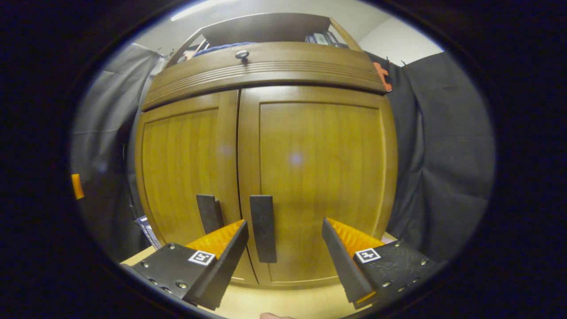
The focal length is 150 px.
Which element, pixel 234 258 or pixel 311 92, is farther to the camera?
pixel 311 92

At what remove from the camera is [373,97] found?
200 mm

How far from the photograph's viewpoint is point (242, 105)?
8.02 inches

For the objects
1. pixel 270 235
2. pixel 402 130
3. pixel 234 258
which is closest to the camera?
pixel 234 258

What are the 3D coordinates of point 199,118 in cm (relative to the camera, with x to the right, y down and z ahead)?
(-14.7, -8.7, 20.2)

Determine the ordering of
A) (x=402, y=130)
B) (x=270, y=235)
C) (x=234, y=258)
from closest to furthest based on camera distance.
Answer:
1. (x=234, y=258)
2. (x=270, y=235)
3. (x=402, y=130)

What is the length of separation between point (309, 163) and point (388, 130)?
0.539ft

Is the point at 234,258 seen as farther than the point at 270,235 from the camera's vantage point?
No

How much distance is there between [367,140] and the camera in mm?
203

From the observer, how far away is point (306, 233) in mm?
215

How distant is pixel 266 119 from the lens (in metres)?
0.20

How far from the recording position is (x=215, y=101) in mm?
201

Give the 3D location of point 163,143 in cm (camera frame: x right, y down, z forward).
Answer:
(-23.6, -4.3, 20.1)

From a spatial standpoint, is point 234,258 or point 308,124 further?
point 308,124

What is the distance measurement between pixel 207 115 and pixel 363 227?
36.2cm

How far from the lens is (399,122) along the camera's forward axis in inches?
23.75

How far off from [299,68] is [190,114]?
0.22 m

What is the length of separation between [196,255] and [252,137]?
0.18m

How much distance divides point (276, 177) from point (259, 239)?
0.12 m

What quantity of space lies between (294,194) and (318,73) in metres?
0.24

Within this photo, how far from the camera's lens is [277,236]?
0.21 m

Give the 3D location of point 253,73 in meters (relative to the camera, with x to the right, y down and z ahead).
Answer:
(-0.054, -0.178, 0.199)

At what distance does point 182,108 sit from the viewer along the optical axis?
197mm
